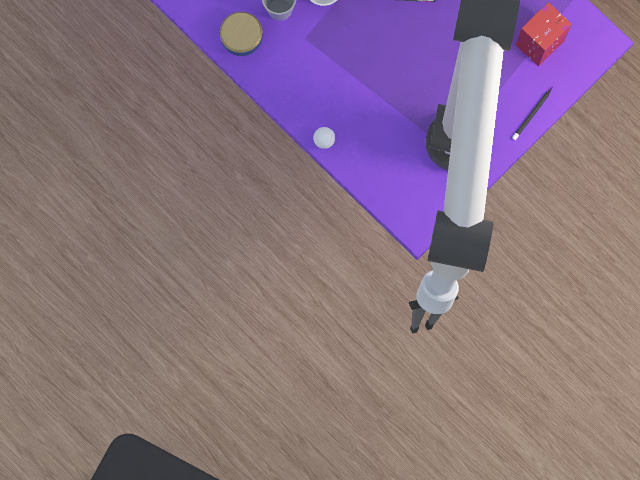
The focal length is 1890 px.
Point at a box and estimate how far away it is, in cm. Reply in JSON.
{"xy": [543, 34], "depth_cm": 366.6}
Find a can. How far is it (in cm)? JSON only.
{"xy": [241, 33], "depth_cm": 375.6}
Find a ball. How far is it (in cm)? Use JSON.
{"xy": [324, 137], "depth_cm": 370.9}
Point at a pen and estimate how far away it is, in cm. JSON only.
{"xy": [531, 115], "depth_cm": 374.9}
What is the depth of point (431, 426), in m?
4.43
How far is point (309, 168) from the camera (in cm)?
454.0
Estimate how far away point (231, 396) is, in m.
4.44
